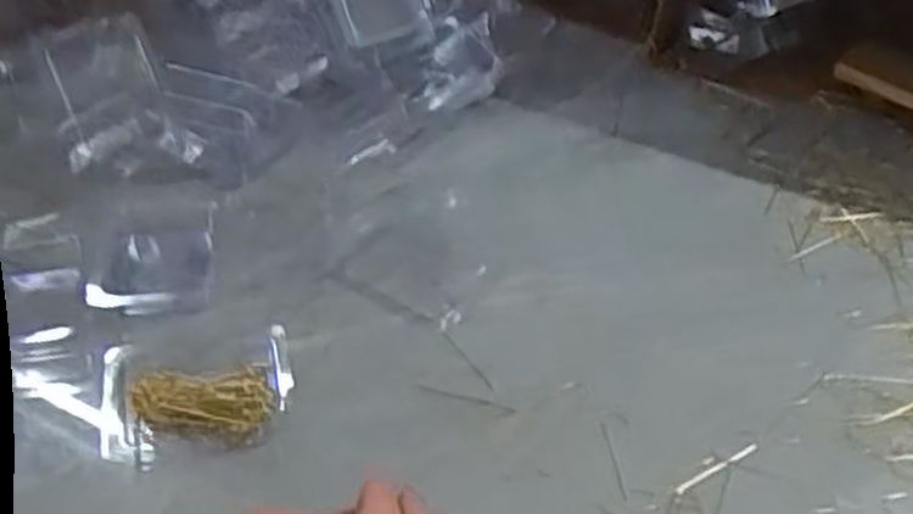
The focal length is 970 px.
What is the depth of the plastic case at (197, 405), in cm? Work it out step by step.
Edge pixels: (99, 412), (295, 385)
Real span ≈ 10.3 cm
Apparent span = √((295 − 99)² + (412 − 385)²) = 198 px
Distance = focal length × real span ÷ apparent span = 970 × 10.3 ÷ 198 = 50.5 cm
